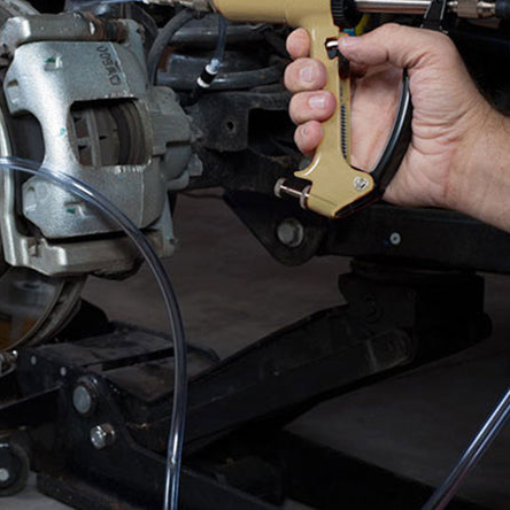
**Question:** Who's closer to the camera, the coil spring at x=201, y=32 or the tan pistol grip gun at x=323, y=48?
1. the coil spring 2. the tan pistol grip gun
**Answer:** 2

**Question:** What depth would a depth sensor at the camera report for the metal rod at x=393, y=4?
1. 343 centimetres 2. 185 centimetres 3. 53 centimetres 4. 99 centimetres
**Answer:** 4

